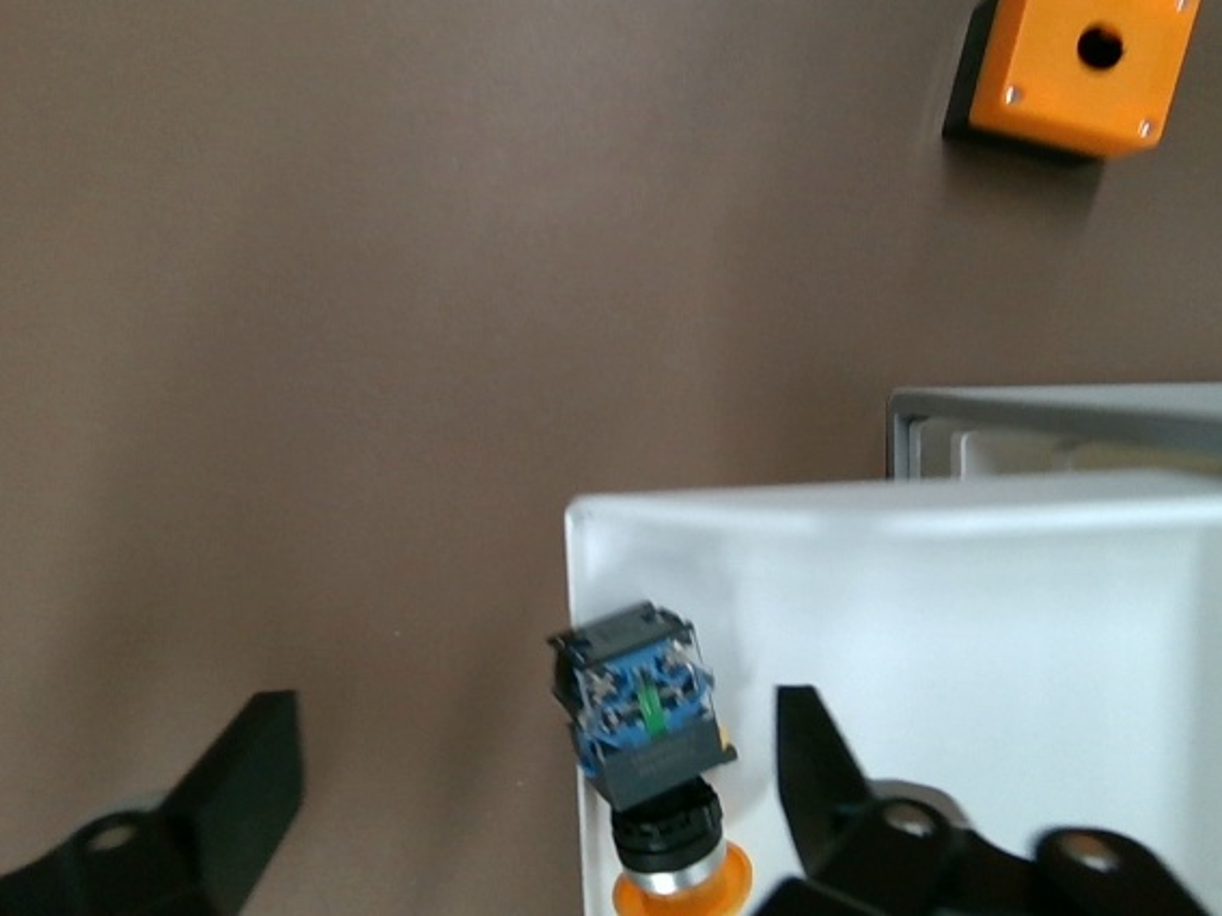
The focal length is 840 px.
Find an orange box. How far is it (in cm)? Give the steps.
Position in the image: (1078, 54)
Endpoints: (969, 33), (1176, 84)
Apparent size = sqrt((1176 - 969)^2 + (84 - 33)^2) = 213 px
Actual size: about 9.8 cm
Distance = focal length * actual size / apparent size = 840 * 9.8 / 213 = 38.6 cm
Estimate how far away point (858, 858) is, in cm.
9.7
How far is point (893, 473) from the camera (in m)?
0.46
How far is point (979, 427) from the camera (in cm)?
36.3
